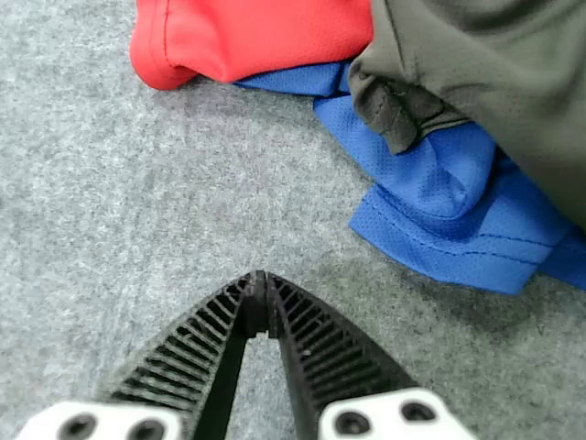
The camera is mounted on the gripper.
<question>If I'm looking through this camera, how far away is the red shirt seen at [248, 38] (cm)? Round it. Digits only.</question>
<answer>14</answer>
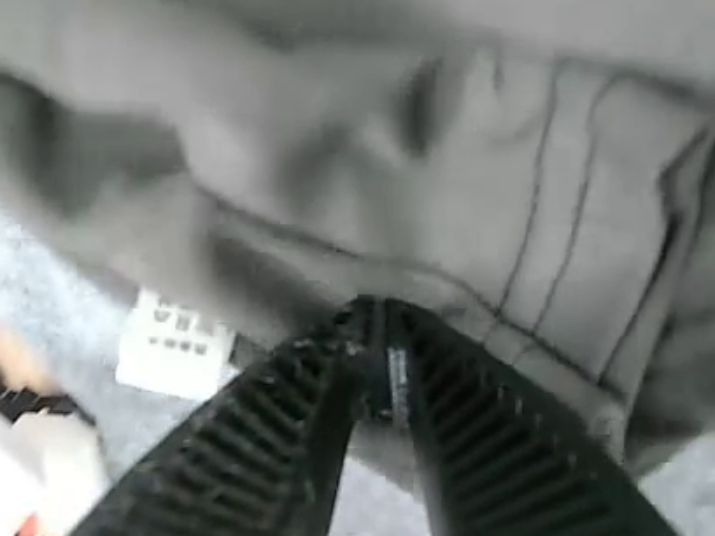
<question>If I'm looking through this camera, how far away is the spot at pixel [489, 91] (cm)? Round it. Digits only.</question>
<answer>12</answer>
